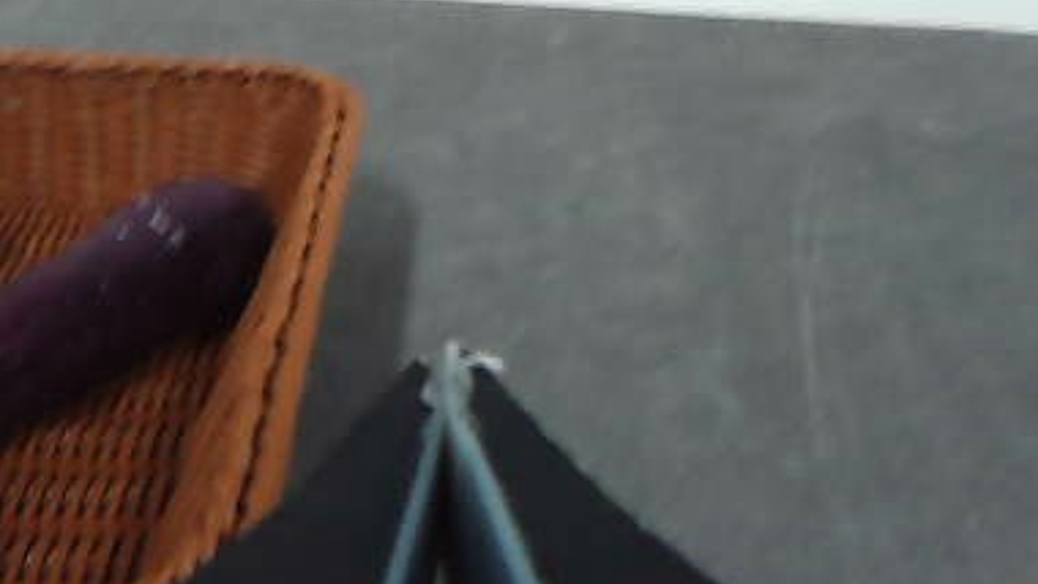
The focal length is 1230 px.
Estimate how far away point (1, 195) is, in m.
0.464
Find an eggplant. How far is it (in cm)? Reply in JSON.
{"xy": [167, 274], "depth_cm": 36.8}
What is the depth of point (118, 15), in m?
0.707
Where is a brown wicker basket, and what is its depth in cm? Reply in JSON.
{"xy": [118, 495], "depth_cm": 32.6}
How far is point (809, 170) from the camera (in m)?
0.568
